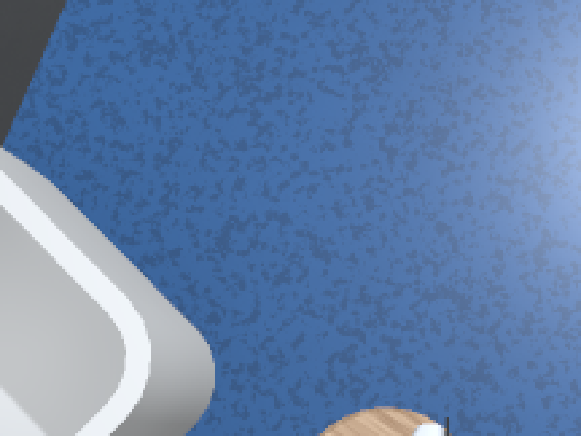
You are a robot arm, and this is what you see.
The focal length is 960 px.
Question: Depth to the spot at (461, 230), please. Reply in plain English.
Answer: Around 10.4 inches.

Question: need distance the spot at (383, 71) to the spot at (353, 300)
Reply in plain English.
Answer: It's about 2.6 inches.

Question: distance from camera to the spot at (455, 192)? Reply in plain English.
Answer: The camera is 10.5 inches from the spot at (455, 192).

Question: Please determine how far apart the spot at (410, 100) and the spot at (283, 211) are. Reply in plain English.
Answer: Roughly 1.9 inches in a straight line.

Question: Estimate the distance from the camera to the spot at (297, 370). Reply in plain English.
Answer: Somewhere near 10.3 inches.

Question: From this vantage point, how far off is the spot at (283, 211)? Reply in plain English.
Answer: Approximately 10.7 inches.

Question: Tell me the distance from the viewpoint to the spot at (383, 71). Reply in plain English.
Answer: Looks like 10.9 inches.

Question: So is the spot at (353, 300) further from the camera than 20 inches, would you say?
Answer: No

